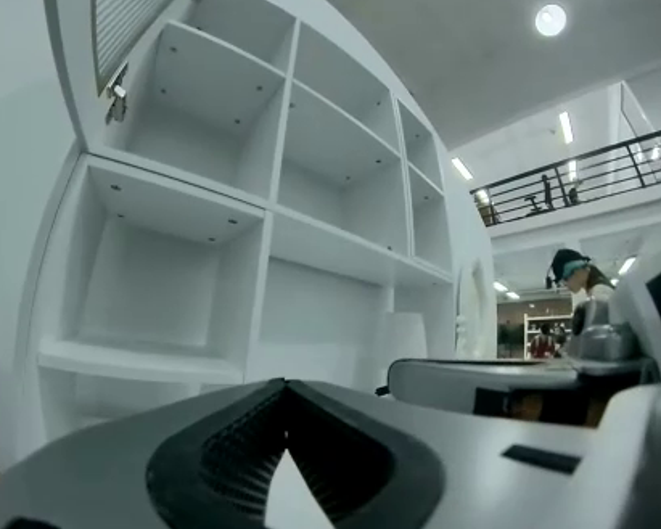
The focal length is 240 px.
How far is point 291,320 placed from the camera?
0.656m

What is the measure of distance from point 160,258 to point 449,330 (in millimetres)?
867

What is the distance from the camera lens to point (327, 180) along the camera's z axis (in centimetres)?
79.8

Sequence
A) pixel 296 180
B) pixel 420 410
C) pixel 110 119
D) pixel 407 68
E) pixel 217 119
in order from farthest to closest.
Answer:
pixel 407 68
pixel 296 180
pixel 217 119
pixel 110 119
pixel 420 410

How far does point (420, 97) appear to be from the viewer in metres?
4.472

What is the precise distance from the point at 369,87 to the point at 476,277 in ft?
4.830

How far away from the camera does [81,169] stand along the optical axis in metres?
0.184

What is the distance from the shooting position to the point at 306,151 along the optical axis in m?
0.670

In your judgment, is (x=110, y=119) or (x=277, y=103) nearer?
(x=110, y=119)

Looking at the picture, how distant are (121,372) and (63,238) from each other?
7.16 inches

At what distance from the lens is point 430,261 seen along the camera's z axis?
2.807ft

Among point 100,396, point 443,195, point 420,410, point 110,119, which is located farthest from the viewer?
point 443,195

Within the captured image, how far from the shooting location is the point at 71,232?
0.192 metres

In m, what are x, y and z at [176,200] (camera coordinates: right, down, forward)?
(-0.219, -0.094, 0.296)

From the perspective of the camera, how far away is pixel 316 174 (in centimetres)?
76.9

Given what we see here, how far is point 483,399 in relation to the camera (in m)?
0.097

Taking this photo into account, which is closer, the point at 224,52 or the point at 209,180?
the point at 209,180

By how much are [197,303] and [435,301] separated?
75.1cm

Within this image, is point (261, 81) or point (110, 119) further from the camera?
point (261, 81)

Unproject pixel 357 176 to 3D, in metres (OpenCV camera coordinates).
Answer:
(0.096, -0.293, 0.786)

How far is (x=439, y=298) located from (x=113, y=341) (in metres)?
0.930

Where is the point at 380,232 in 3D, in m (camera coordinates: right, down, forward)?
(0.145, -0.092, 0.702)

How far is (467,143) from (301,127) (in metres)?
6.213
